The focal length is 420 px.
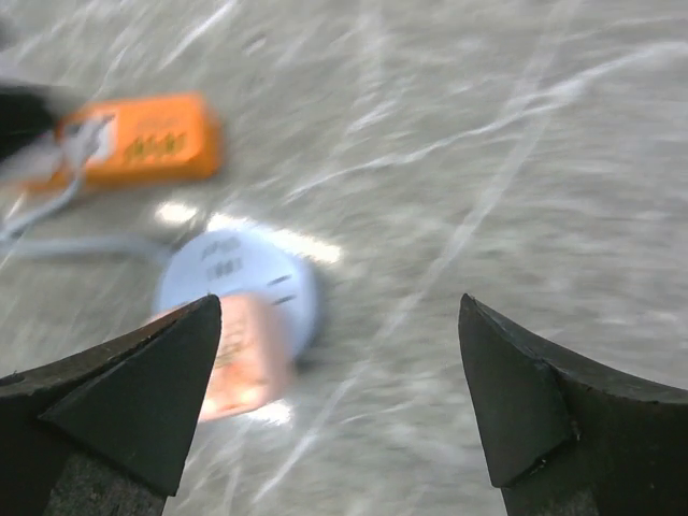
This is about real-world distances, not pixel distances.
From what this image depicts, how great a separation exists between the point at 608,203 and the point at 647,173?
0.034m

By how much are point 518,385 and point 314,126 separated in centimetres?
25.6

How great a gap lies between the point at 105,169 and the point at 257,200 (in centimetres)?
10.3

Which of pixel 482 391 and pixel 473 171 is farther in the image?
pixel 473 171

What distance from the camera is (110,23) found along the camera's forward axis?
1.104ft

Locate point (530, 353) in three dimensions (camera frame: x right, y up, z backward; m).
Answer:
(0.040, -0.022, -0.094)

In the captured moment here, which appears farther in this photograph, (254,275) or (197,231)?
(197,231)

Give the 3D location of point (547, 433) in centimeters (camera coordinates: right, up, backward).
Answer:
(3.7, -3.3, -7.8)

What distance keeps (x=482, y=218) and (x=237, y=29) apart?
23.6cm

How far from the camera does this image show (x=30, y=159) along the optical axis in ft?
0.964

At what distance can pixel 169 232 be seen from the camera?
30.5cm

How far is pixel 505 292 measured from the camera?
0.279m

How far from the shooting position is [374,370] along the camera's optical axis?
27.8 cm

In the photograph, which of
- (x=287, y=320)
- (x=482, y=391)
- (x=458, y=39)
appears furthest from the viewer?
(x=458, y=39)

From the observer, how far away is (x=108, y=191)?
314 millimetres

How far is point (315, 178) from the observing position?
11.89 inches

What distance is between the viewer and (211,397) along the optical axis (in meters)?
0.195

